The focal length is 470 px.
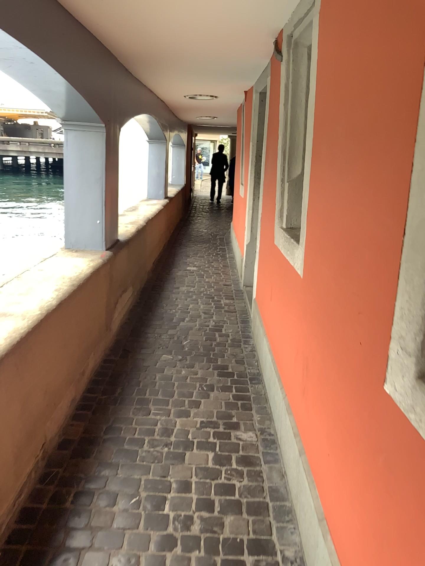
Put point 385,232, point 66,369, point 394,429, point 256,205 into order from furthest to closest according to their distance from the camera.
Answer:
point 256,205
point 66,369
point 385,232
point 394,429

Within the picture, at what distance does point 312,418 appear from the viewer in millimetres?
1696

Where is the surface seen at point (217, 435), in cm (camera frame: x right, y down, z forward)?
(3, 79, 236)

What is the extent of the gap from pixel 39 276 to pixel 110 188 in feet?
3.89

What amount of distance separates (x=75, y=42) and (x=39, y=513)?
2.17 m

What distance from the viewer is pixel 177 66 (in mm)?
3602

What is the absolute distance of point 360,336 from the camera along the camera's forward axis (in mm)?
1219

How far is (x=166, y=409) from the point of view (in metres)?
2.57

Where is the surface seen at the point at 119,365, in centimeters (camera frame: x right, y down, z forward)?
(-60, 57, 307)

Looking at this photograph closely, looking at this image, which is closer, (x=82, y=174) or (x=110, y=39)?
(x=110, y=39)

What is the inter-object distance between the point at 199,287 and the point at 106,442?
8.99 ft

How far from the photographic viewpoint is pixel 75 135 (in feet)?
10.4

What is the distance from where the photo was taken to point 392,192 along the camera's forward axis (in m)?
1.02

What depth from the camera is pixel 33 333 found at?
1.95 m

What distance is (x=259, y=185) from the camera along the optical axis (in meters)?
4.35

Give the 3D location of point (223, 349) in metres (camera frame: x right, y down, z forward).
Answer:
(0.09, 0.52, 3.39)

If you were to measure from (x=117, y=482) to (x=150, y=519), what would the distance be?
26cm

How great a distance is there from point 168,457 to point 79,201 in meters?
1.92

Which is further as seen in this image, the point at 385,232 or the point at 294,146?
the point at 294,146

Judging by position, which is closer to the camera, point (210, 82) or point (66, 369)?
point (66, 369)

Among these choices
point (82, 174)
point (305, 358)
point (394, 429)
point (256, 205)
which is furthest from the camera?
point (256, 205)

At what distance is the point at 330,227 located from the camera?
60.2 inches

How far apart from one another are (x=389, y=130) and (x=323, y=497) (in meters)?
1.15
